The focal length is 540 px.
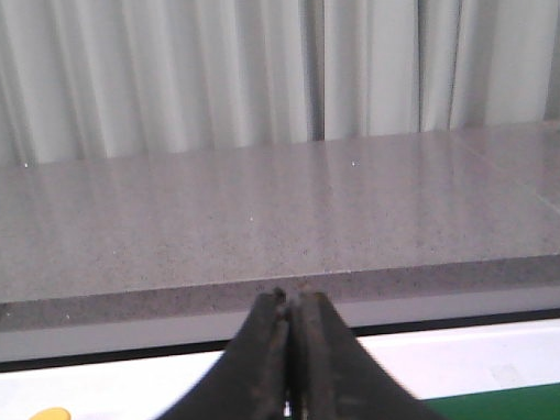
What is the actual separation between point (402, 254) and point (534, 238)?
0.541 ft

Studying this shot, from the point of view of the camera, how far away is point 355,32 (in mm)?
1164

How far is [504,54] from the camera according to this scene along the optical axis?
3.951ft

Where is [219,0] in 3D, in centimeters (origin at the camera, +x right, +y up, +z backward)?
(-12.5, 43.2, -111.6)

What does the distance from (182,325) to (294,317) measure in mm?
569

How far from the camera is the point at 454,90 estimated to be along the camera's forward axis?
119.4 centimetres

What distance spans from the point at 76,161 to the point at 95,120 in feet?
0.342

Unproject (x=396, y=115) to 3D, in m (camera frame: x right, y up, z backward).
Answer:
(0.260, 0.210, -1.195)

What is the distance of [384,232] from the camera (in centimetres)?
71.1

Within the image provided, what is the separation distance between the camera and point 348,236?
2.318 feet

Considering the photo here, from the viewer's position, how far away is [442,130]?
1.213 m

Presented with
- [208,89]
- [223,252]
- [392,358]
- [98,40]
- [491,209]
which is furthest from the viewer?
[208,89]

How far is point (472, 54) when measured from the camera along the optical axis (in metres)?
1.164

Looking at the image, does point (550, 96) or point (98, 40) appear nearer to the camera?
point (98, 40)

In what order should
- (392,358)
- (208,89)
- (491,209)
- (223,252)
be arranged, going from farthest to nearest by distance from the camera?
(208,89), (491,209), (223,252), (392,358)

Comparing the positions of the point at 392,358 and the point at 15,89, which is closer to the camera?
the point at 392,358

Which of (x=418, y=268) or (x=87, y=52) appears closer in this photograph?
(x=418, y=268)

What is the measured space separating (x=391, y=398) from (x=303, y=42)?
1132 mm

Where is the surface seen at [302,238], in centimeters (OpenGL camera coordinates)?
(2.9, -3.7, -71.6)

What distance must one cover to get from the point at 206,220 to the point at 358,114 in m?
0.561

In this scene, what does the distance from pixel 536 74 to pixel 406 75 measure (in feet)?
0.992

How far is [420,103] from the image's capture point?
1.208 meters

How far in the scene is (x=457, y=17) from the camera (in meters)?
1.128
